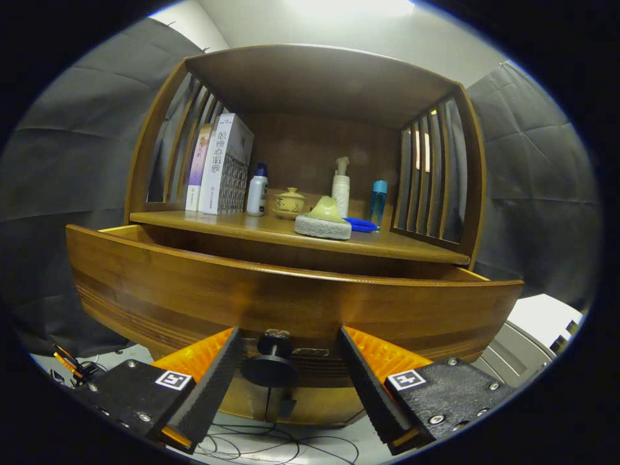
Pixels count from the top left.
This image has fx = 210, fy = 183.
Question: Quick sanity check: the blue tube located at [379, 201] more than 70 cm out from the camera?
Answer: No

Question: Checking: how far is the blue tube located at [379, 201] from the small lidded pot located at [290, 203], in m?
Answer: 0.218 m

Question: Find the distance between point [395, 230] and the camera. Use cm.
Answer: 55.6 cm

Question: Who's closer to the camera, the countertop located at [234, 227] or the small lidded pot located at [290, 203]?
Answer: The countertop

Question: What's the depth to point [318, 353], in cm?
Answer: 14.0 cm

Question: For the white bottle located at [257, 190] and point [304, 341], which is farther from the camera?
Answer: The white bottle located at [257, 190]

